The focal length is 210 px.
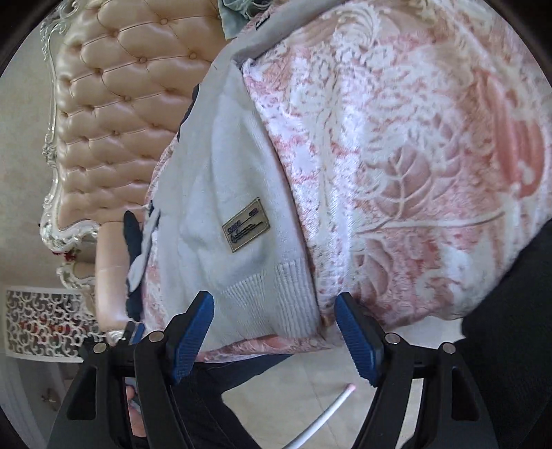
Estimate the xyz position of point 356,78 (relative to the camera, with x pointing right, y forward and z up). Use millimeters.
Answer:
(55, 103, 104)

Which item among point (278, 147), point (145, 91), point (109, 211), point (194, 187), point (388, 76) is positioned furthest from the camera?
point (109, 211)

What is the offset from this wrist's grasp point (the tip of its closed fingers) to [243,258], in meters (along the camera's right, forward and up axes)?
(-0.024, 0.029, 0.020)

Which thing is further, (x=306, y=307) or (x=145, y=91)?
(x=145, y=91)

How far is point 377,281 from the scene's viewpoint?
10.5 cm

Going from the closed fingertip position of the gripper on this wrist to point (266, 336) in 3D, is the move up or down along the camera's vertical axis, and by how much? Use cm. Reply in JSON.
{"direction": "down", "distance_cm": 5.0}

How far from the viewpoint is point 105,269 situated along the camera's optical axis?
0.674m

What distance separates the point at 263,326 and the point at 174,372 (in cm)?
10.5

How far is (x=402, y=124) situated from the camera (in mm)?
87

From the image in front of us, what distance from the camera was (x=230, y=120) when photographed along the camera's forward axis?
176 millimetres

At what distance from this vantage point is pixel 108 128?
1.506 ft

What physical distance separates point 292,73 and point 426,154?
132 millimetres

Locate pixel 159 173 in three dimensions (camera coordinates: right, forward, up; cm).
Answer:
(-30.9, 49.8, 16.9)

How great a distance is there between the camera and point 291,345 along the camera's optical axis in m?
0.150

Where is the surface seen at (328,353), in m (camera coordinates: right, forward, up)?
(0.185, 0.611, -0.392)

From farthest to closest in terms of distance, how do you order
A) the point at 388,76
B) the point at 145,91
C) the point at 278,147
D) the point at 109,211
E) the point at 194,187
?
the point at 109,211 > the point at 145,91 > the point at 194,187 > the point at 278,147 > the point at 388,76

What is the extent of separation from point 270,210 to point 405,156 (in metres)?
0.091

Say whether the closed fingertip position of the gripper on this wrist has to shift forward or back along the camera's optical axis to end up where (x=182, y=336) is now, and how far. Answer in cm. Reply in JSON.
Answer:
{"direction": "back", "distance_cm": 5.5}

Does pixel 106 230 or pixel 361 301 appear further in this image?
pixel 106 230

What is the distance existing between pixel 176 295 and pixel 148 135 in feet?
1.828

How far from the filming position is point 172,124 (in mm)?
543

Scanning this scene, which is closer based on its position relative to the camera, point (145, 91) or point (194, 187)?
point (194, 187)

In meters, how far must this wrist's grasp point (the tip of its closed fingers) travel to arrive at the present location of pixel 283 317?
0.022

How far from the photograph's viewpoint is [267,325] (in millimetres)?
155

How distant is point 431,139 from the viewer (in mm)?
77

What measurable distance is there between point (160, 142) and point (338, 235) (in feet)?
2.285

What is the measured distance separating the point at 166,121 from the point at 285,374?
100.7 cm
